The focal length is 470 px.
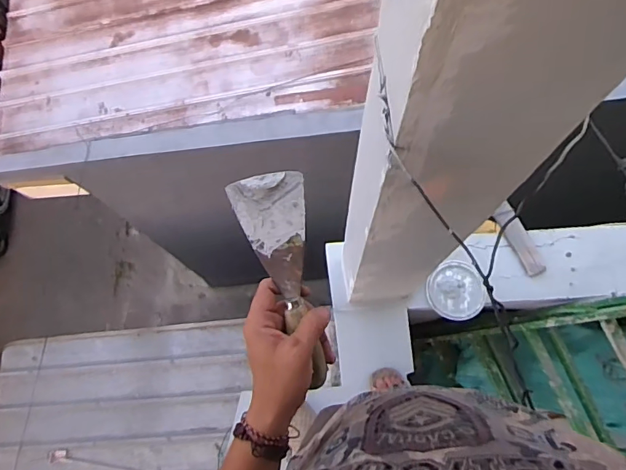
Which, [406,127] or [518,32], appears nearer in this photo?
[518,32]

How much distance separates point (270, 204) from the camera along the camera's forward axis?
420 mm

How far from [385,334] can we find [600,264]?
27.98 inches

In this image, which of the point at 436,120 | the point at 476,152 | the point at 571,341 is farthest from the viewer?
the point at 571,341

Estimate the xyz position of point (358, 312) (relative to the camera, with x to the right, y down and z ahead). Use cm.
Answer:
(14.1, 24.2, 146.8)

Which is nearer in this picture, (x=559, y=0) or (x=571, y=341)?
(x=559, y=0)

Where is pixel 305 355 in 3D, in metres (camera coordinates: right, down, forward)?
(-0.007, 0.103, 0.405)

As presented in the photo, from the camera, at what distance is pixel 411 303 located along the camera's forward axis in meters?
1.443

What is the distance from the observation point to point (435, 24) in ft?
1.073

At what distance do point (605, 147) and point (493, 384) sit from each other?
3.492 ft

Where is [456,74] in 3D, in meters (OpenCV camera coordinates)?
(0.117, -0.130, 0.383)

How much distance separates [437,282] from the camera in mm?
1444

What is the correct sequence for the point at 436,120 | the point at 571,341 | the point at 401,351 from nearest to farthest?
1. the point at 436,120
2. the point at 401,351
3. the point at 571,341

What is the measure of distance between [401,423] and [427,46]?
300 millimetres

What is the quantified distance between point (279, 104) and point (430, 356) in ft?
5.597

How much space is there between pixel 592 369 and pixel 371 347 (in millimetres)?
1115

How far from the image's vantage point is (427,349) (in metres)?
2.186

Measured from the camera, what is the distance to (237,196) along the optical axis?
425 millimetres

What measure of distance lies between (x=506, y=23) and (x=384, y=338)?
123.6 cm

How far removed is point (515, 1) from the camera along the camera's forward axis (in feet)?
1.009

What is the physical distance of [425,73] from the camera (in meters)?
0.379

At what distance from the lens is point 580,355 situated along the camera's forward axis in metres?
1.892

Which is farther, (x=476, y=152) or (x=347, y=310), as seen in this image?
(x=347, y=310)
